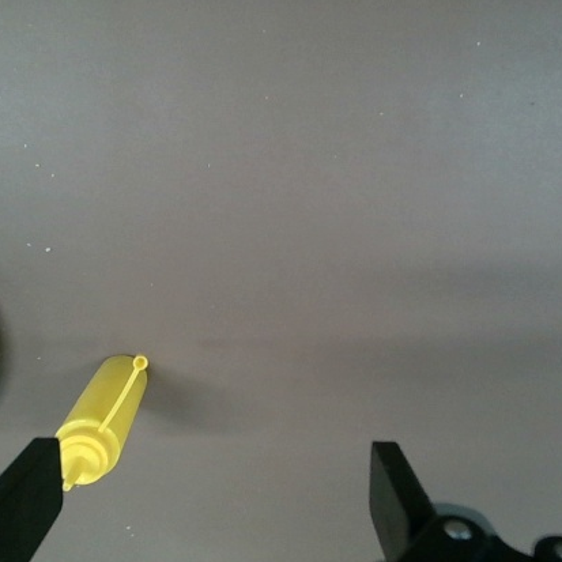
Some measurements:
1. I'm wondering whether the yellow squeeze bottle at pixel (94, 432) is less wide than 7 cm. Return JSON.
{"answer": true}
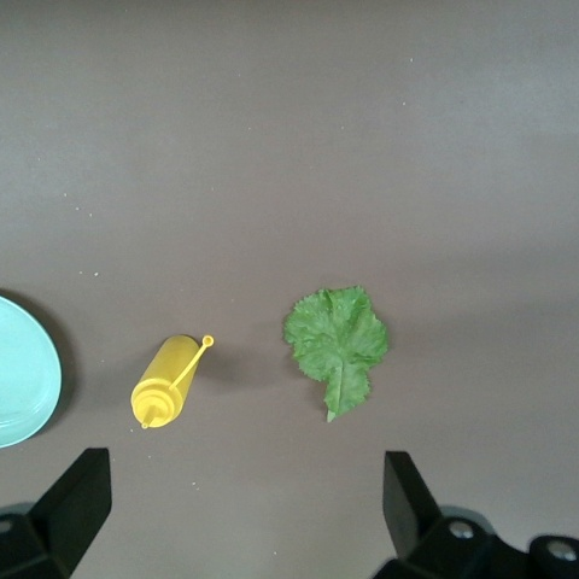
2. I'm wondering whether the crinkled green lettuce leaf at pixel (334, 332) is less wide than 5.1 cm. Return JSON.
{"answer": false}
